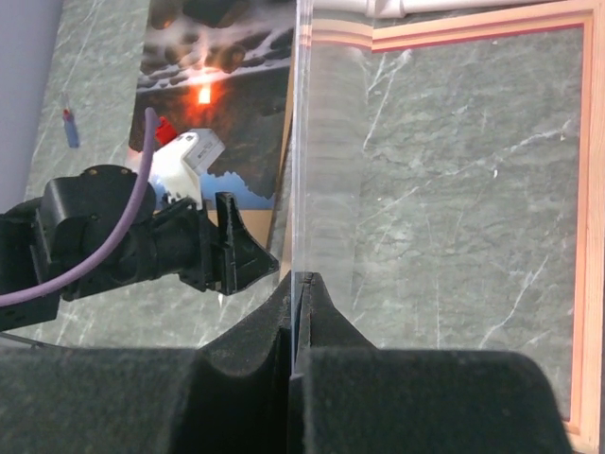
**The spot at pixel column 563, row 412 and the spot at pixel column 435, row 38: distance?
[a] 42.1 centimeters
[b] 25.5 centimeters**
[a] 42.1 centimeters

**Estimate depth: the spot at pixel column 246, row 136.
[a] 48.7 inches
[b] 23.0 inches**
[b] 23.0 inches

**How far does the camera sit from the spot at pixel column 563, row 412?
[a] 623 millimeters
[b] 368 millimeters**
[b] 368 millimeters

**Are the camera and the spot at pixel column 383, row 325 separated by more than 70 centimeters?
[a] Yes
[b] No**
[b] No

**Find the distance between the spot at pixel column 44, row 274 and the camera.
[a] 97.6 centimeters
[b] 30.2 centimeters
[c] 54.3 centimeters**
[b] 30.2 centimeters

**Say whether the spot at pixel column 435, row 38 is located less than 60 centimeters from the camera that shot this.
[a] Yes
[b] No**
[a] Yes

